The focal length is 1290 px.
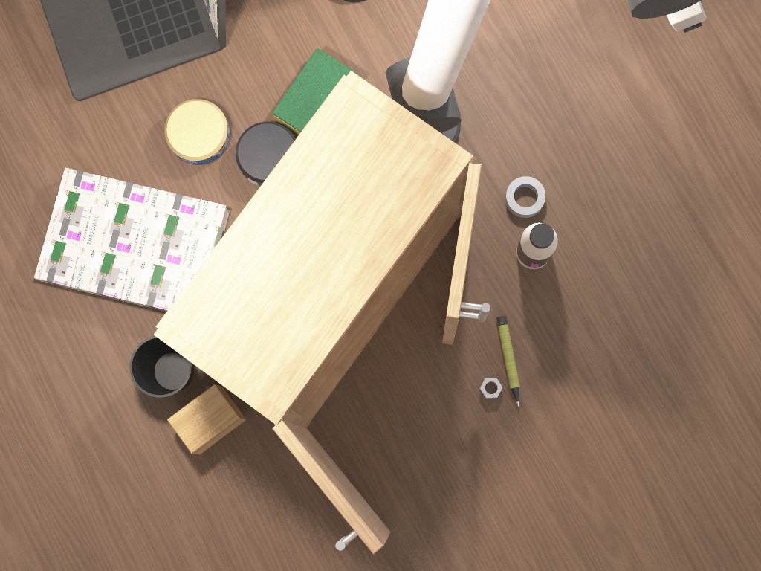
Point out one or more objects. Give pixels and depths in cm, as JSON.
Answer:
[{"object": "sponge", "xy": [309, 91], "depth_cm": 172.3}, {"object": "can", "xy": [261, 149], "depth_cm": 171.2}]

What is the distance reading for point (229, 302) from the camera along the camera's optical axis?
140.8 centimetres

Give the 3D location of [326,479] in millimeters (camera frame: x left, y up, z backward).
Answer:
(58, -208, -1378)

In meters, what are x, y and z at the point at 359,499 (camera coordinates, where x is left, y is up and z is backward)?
(0.026, -0.262, -1.572)

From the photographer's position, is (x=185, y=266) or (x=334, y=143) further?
(x=185, y=266)

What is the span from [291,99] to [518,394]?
19.45 inches

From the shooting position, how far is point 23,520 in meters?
1.688

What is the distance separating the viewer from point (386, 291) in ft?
5.574

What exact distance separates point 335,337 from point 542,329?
15.82 inches

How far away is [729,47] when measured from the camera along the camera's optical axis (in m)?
1.748

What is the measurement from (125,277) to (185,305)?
31.4 centimetres

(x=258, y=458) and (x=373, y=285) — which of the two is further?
(x=258, y=458)

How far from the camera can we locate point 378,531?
1.469 meters

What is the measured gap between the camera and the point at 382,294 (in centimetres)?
169.8

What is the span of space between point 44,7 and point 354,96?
0.577 metres

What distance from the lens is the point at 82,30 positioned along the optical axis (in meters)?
1.768

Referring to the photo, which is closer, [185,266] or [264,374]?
[264,374]

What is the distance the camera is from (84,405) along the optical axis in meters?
1.707
